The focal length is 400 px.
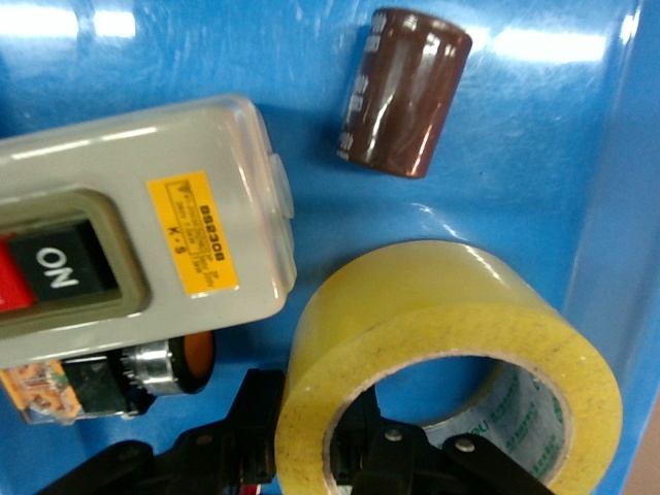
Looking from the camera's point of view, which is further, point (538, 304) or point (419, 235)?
point (419, 235)

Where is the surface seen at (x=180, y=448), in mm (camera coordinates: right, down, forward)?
(-39, 50, 102)

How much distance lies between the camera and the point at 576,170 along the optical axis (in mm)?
145

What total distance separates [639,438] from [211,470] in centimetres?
16.6

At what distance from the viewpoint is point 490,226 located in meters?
0.152

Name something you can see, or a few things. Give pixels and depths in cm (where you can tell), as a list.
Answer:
- small brown cylinder (401, 93): 11.1 cm
- tape (454, 356)
- grey switch box (134, 222): 9.5 cm

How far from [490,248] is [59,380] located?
6.47 inches

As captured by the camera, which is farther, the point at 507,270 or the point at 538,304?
the point at 507,270

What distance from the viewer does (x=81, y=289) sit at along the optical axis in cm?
9.8

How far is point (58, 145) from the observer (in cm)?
8.9

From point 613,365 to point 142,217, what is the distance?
17.1cm

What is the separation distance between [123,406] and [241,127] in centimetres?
10.8

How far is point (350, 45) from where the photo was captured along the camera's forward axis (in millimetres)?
128

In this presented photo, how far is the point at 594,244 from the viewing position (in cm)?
15.2

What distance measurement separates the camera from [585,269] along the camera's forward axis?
0.156 metres

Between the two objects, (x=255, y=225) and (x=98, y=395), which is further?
(x=98, y=395)

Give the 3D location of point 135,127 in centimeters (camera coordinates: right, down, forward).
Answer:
(-4.4, -2.8, 8.9)

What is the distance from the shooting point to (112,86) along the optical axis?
0.426ft
